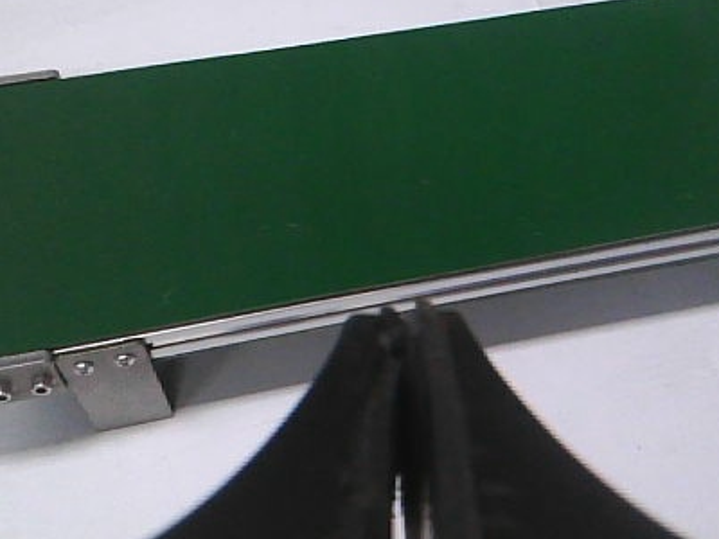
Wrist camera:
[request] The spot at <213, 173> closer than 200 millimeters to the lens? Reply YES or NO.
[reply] NO
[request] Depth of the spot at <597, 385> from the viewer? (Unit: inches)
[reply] The camera is 16.1 inches from the spot at <597, 385>.
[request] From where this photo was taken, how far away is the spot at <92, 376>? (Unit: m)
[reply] About 0.364 meters.
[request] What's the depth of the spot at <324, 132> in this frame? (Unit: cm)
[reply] Estimated at 40.7 centimeters.
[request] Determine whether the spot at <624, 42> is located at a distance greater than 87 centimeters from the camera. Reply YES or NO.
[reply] NO
